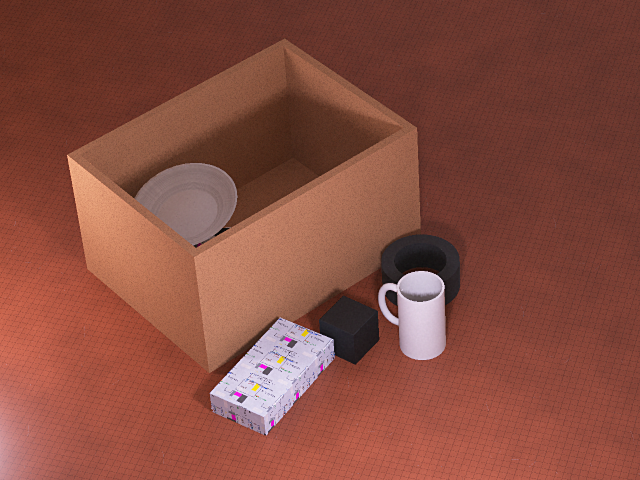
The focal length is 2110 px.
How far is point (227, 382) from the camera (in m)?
2.895
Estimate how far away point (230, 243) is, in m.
2.856
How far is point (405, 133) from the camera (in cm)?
299.2
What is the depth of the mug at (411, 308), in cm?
300.4
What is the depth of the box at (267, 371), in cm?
301.0
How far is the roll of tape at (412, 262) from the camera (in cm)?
315.2
